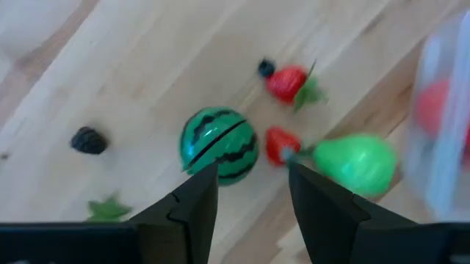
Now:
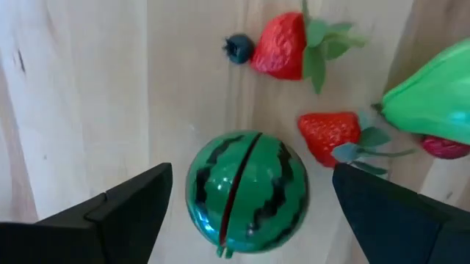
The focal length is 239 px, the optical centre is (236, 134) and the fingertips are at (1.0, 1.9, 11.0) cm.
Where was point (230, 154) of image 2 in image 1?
[226, 118]
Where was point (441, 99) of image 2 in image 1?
[343, 154]
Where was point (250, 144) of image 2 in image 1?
[238, 122]
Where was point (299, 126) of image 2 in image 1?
[267, 132]
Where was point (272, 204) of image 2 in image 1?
[234, 155]
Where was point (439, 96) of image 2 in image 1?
[343, 152]
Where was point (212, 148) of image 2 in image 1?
[217, 110]
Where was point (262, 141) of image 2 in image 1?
[245, 124]
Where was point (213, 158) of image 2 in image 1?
[218, 114]
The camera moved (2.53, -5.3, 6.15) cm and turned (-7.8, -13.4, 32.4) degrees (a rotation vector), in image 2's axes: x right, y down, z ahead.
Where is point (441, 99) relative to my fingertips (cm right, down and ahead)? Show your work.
In image 1: (343, 154)
Lens distortion: small
With the camera's turn undone = (343, 154) rotated by (7.8, 13.4, -32.4) degrees = (402, 36)
Shift in y = 36 - 99 = -63 px
Pixels from centre = 36 - 134 = -98 px
Depth = (focal length · move down - pixels from centre · move ahead) / shift = (239 · (-5.3) - (-98) · 6.15) / (-63) = (-1266.7 - (-602.7)) / (-63) = -664 / (-63) = 10.5 cm
Right of the camera = (x - centre x) · depth / focal length = (441 - 236) · 10.5 / 239 = 9.0 cm
Down from the camera = (y - centre y) · depth / focal length = (99 - 134) · 10.5 / 239 = -1.5 cm
From the fingertips = (right, down, depth) - fingertips = (9.0, -1.5, 10.5) - (1.0, 1.9, 11.0) = (8.0, -3.4, -0.5) cm
Between the fingers? no
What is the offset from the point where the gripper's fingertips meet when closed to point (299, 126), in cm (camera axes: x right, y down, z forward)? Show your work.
In image 1: (267, 132)
Lens distortion: small
With the camera's turn undone = (267, 132) rotated by (7.8, 13.4, -32.4) degrees = (309, 66)
Shift in y = 66 - 126 = -60 px
Pixels from centre = 66 - 134 = -68 px
Depth = (focal length · move down - pixels from centre · move ahead) / shift = (239 · (-5.3) - (-68) · 6.15) / (-60) = (-1266.7 - (-418.2)) / (-60) = -848.5 / (-60) = 14.1 cm
Right of the camera = (x - centre x) · depth / focal length = (299 - 236) · 14.1 / 239 = 3.7 cm
Down from the camera = (y - centre y) · depth / focal length = (126 - 134) · 14.1 / 239 = -0.5 cm
From the fingertips = (right, down, depth) - fingertips = (3.7, -0.5, 14.1) - (1.0, 1.9, 11.0) = (2.7, -2.4, 3.1) cm
Between the fingers? no
